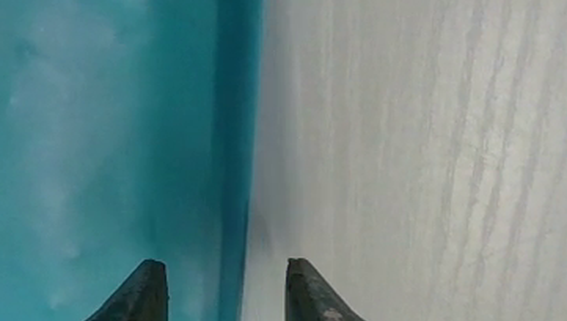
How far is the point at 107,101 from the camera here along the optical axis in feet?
0.467

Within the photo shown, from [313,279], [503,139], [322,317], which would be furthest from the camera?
[503,139]

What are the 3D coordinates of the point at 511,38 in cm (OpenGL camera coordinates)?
(4.4, 2.4, -13.7)

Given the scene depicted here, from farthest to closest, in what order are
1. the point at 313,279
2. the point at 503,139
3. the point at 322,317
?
the point at 503,139 → the point at 313,279 → the point at 322,317

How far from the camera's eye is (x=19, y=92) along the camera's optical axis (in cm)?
14.1

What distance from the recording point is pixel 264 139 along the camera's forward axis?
0.483ft

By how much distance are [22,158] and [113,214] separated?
24mm

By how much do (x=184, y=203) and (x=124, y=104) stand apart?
0.086ft

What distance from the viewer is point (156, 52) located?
13.8cm

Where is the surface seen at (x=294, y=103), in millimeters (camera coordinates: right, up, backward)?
(2, 12, -143)

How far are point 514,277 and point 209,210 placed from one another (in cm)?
7.2

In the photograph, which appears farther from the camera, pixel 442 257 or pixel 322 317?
pixel 442 257

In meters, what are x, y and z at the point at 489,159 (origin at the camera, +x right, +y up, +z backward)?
(0.043, 0.000, -0.148)

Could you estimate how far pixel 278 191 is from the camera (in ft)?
0.499

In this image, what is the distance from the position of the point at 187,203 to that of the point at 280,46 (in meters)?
0.041

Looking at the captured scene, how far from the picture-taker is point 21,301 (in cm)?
16.3

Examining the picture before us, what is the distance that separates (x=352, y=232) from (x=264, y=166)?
0.026 m

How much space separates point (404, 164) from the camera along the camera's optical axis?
0.488 feet

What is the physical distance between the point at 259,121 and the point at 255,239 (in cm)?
2.9

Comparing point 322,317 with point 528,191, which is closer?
point 322,317

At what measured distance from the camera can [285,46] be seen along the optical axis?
138 mm

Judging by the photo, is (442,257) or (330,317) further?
(442,257)

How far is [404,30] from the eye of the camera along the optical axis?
0.449ft
